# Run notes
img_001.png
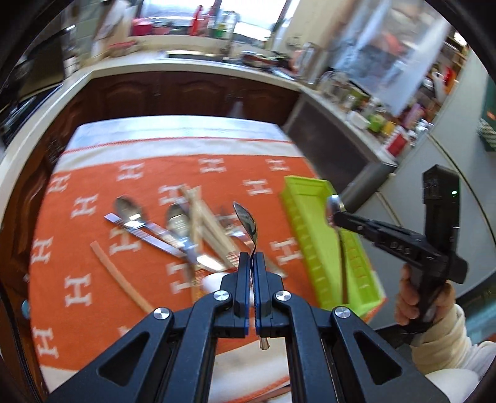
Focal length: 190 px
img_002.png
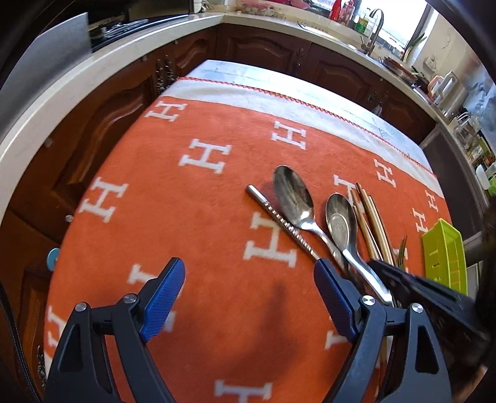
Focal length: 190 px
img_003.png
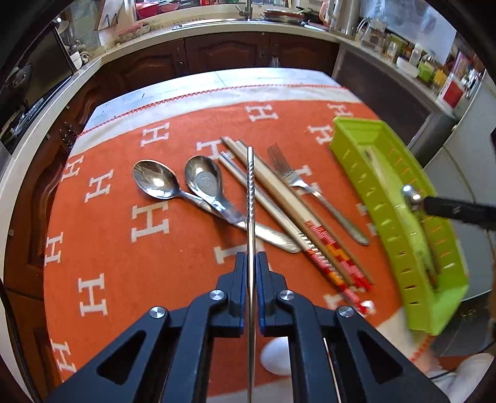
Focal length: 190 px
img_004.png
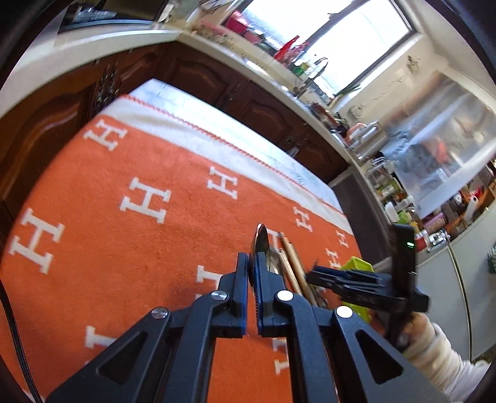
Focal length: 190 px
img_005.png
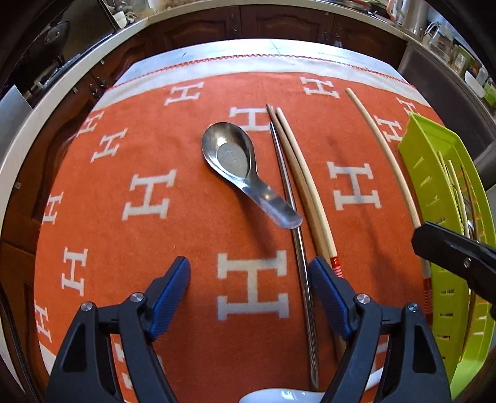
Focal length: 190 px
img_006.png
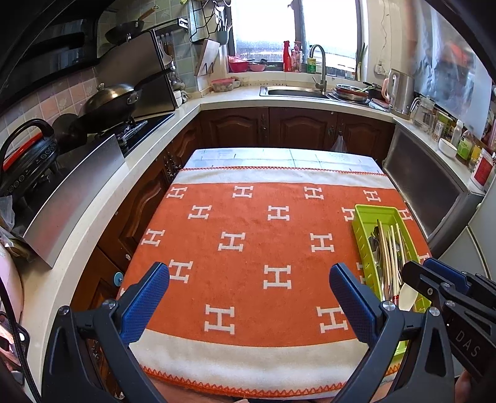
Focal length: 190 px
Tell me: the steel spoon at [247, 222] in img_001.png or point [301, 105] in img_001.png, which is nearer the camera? The steel spoon at [247, 222] in img_001.png
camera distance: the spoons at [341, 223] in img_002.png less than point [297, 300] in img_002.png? No
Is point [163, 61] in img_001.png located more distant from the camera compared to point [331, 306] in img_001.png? Yes
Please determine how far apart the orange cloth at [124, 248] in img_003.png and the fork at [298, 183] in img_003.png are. Around 208 millimetres
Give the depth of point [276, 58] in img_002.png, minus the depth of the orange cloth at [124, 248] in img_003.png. 395 millimetres
